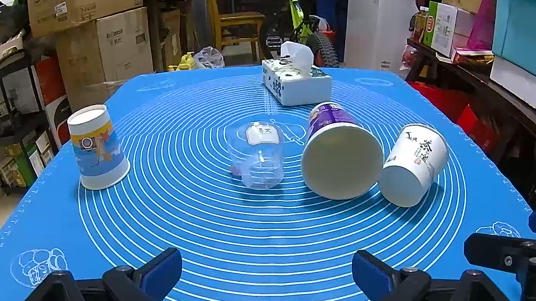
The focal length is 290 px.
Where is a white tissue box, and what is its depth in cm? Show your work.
Pixel: (296, 84)
Endpoints: (273, 96), (314, 66)
Span in pixels = √((314 - 273)² + (96 - 66)²) = 51 px
Actual span ≈ 8.6 cm
Distance = focal length × actual span / span in pixels = 290 × 8.6 / 51 = 48.9 cm
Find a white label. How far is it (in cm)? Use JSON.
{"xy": [262, 134], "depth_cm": 28.9}
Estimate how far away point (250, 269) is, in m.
0.227
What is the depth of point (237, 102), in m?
0.495
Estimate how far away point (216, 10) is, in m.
1.770
